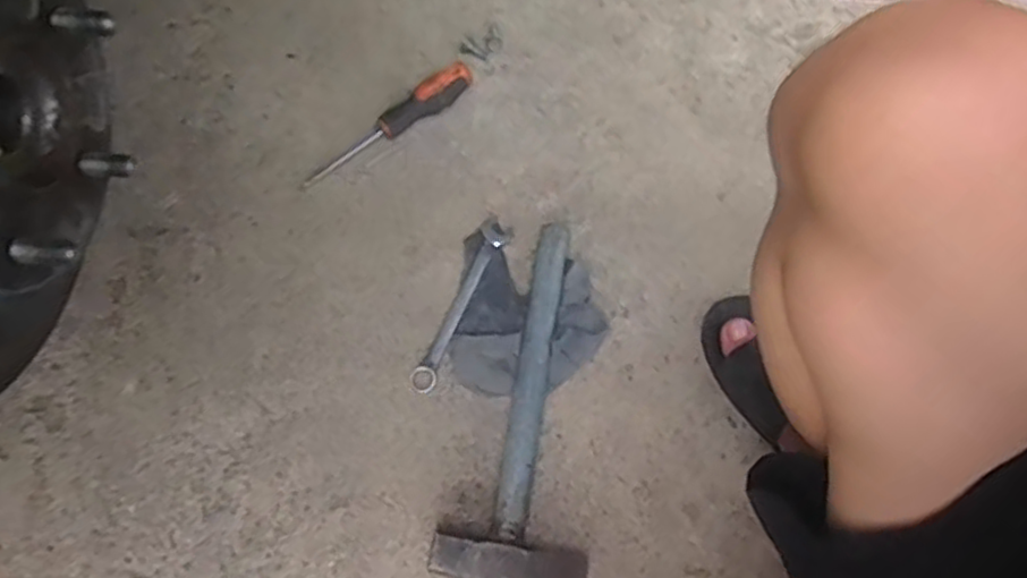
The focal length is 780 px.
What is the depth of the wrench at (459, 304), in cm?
68.0
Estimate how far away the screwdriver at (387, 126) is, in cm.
73.3
